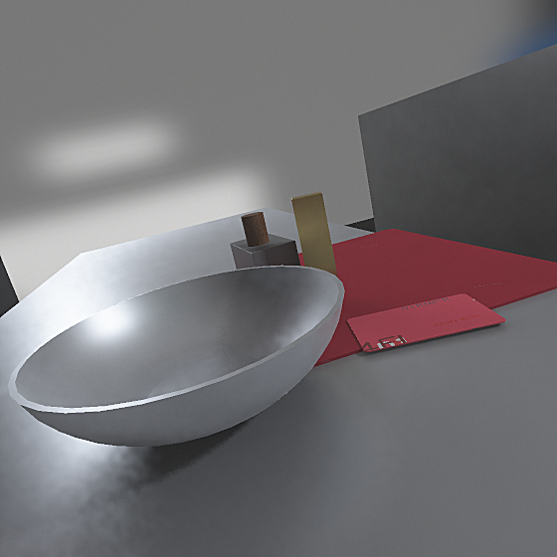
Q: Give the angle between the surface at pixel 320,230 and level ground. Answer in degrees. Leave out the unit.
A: 90
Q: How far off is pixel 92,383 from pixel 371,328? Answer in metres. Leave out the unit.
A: 0.18
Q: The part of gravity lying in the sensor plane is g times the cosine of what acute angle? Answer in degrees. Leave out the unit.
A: 16
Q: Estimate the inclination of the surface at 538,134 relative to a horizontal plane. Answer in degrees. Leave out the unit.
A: 90
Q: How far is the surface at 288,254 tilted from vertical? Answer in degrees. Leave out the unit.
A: 0
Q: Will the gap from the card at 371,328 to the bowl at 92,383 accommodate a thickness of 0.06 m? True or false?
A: false
